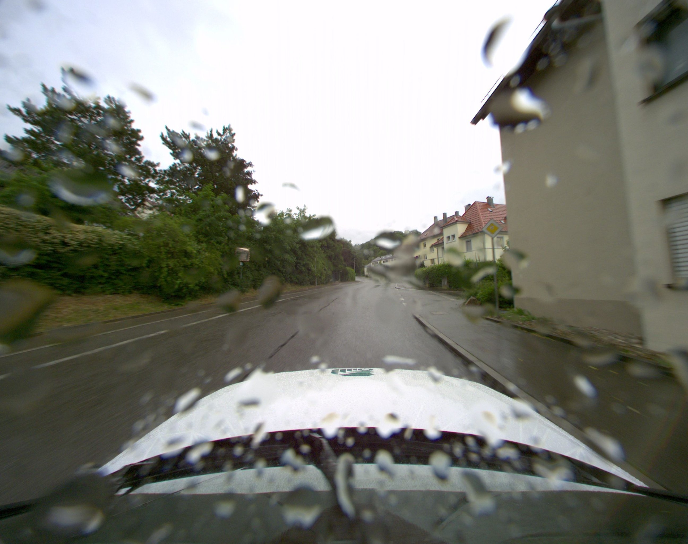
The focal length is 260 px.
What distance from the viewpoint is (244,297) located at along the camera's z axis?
16518mm

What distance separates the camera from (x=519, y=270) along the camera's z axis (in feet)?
24.3

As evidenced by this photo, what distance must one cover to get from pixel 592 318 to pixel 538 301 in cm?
146

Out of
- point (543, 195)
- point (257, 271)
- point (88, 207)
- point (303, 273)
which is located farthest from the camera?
point (303, 273)

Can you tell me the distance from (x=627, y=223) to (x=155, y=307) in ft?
46.7

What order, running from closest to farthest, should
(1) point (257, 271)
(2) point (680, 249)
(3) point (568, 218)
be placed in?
(2) point (680, 249) → (3) point (568, 218) → (1) point (257, 271)

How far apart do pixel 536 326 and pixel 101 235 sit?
1394 centimetres

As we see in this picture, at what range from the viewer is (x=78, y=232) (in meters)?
8.57

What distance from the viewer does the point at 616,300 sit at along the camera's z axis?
4.85 m

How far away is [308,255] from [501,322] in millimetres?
24192

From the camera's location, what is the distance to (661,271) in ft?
12.5

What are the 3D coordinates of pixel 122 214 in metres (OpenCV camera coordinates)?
(-10.26, -2.50, 11.66)

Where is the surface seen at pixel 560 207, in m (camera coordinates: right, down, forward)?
(4.93, -1.45, 5.99)

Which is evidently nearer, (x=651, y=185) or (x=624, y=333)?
(x=651, y=185)

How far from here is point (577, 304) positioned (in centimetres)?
566

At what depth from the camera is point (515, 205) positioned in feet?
24.6

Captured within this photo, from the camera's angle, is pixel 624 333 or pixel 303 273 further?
pixel 303 273

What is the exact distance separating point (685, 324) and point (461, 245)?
30.7m

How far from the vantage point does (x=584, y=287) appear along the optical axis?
18.0 feet

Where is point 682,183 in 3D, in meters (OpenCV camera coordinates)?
(4.55, -1.18, 3.51)

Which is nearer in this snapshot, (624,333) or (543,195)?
(624,333)

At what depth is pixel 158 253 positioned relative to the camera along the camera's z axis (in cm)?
1139

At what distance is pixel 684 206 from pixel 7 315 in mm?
14175
